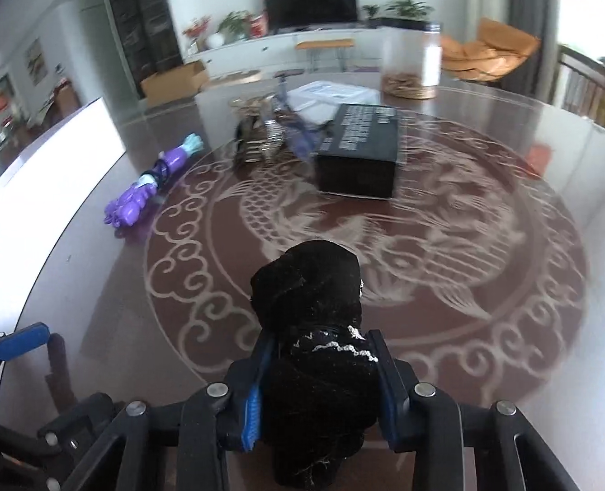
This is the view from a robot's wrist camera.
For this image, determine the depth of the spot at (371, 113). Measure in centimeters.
20.7
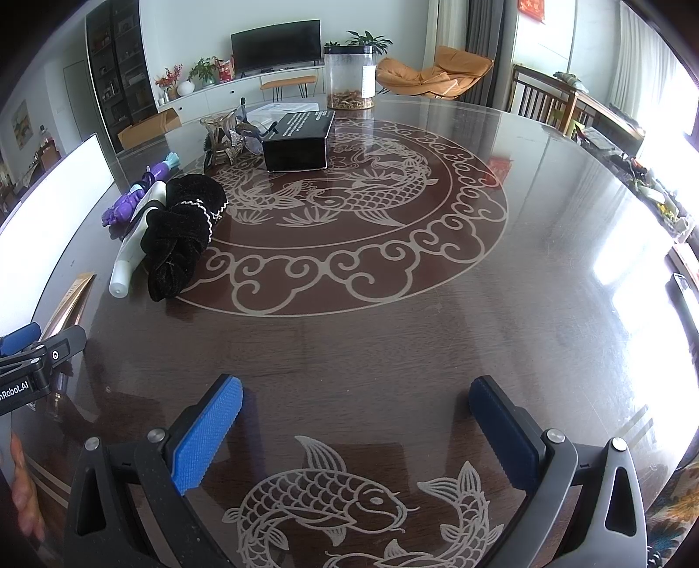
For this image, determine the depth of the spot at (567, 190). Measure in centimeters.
23.2
